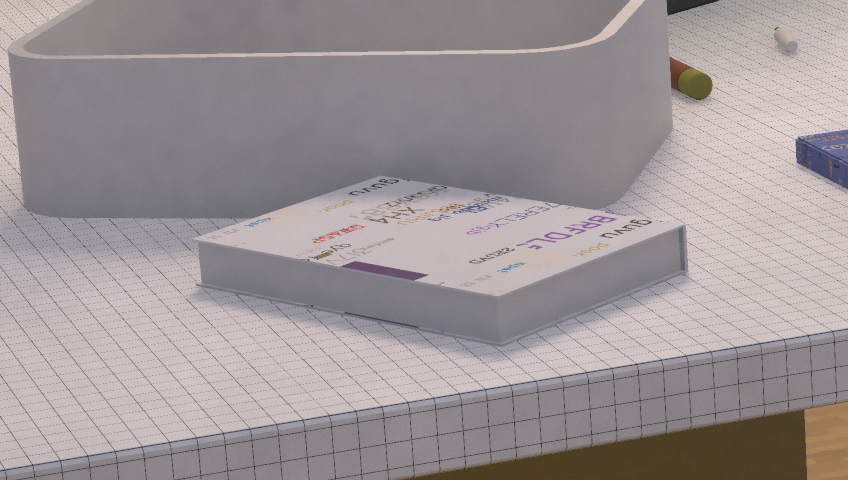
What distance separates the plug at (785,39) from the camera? 1.76 metres
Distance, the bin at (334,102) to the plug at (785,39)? 0.36 metres
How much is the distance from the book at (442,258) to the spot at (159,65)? 0.22 metres
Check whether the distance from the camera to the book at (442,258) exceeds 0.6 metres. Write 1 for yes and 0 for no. 1
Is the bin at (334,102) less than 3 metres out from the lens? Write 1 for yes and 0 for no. 1
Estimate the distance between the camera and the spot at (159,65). 1.50 metres
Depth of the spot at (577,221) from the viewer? 1.39 metres
